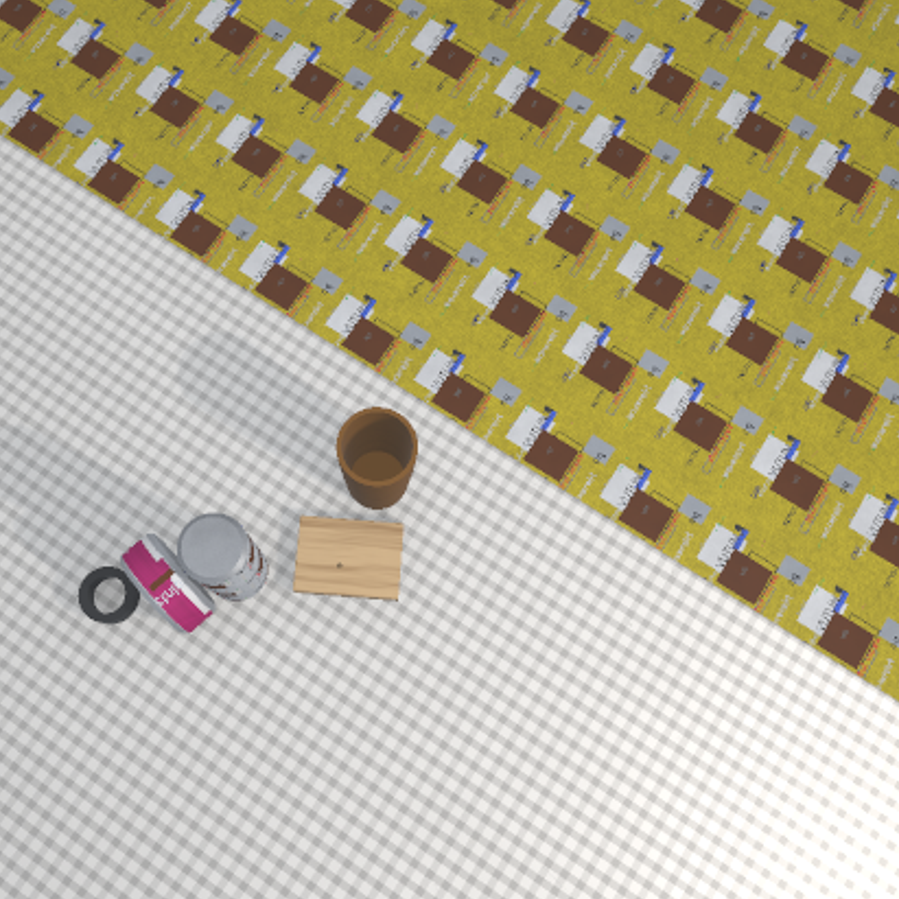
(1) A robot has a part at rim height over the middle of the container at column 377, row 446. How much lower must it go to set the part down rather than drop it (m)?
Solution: 0.104
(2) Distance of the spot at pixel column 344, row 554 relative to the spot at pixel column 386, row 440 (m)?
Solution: 0.104
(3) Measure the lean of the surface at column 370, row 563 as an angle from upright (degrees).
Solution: 90
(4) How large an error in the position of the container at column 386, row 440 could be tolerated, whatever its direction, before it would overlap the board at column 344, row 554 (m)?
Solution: 0.012
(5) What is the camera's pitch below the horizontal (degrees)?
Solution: 74
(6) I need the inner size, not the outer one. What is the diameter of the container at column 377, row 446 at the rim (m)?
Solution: 0.056
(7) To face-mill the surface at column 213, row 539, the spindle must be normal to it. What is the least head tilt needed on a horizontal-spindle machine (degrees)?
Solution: 90
